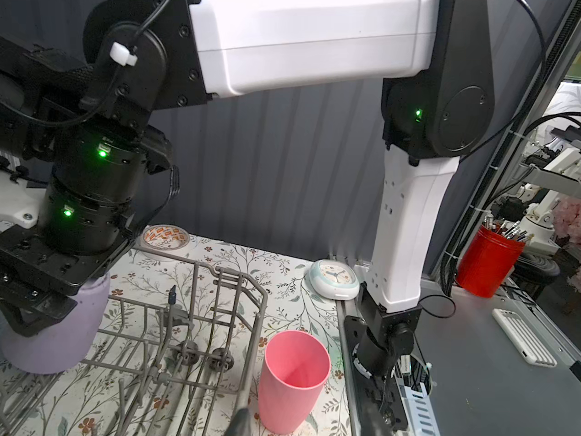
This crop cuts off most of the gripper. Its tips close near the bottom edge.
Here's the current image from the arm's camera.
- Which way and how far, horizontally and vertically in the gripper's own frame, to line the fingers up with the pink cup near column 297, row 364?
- left: 7mm; down: 231mm
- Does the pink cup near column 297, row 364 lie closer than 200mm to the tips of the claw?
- no
